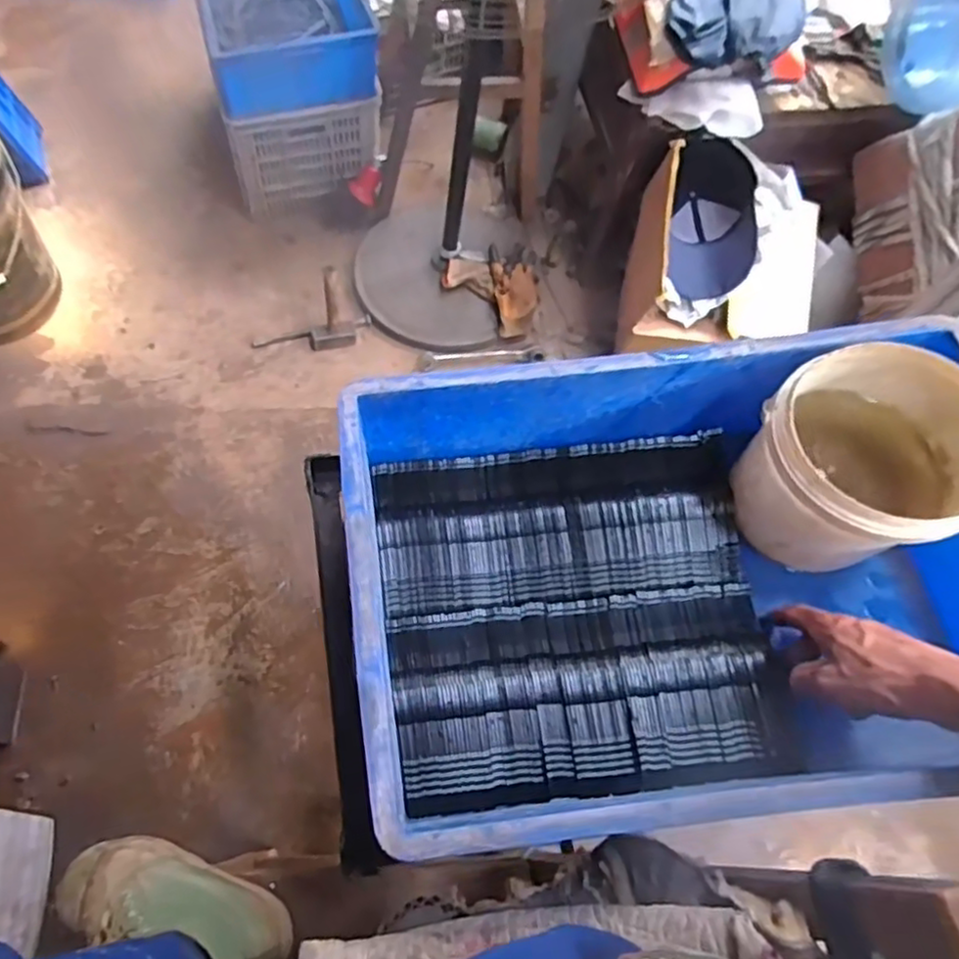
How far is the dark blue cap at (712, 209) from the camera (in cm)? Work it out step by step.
Edges: (720, 137), (710, 299)
Physical span ≈ 30.9 cm
Span in pixels = √((720 - 710)² + (299 - 137)²) = 162 px
Focal length ≈ 660 px
Depth = focal length · physical span / span in pixels = 660 · 30.9 / 162 = 125.9 cm
